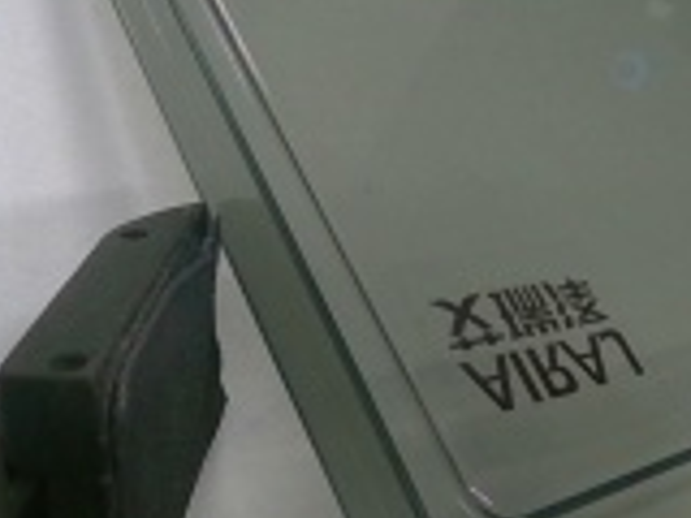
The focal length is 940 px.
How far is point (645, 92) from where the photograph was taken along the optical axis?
0.175 meters

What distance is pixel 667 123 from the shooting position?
0.174m

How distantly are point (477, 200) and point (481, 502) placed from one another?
0.152 ft

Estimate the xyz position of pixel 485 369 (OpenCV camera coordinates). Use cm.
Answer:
(1.8, 1.4, 11.8)

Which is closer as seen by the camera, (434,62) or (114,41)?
(114,41)

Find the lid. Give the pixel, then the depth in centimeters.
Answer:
(580, 114), 16.2 centimeters

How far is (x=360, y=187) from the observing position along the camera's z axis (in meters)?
0.125

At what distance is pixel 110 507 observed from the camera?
0.063 meters

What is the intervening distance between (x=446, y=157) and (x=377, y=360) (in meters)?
0.040

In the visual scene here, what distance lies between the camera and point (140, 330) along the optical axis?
2.72 inches

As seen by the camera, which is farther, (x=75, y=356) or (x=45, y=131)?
(x=45, y=131)

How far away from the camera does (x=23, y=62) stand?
11.9 centimetres

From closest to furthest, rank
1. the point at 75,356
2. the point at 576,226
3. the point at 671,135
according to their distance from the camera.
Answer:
the point at 75,356 → the point at 576,226 → the point at 671,135

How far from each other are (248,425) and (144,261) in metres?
0.034

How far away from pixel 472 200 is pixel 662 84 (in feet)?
0.216

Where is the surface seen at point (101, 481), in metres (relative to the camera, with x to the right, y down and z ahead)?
(-0.016, 0.015, 0.062)

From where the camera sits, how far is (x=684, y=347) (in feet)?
0.459

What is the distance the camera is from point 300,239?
0.371 ft
